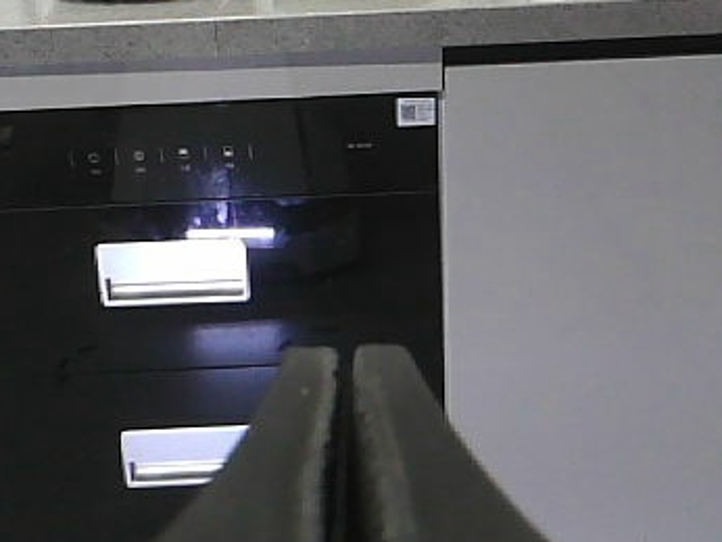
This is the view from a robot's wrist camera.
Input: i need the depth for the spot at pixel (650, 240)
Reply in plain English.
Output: 44.1in, roughly.
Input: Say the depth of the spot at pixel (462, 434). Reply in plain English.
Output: Close to 48.5in.
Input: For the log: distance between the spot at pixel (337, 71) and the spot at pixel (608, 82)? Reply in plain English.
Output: That's roughly 10.8in.
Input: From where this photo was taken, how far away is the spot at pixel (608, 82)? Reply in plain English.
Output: 41.0in from the camera.
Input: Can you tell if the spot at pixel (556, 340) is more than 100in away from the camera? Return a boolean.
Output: false
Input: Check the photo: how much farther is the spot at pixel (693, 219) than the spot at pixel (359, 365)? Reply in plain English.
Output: 39.1in behind.
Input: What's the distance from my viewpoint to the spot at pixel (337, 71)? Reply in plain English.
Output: 41.0in or so.
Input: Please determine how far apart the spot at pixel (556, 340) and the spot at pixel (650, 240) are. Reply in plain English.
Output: roughly 6.1in
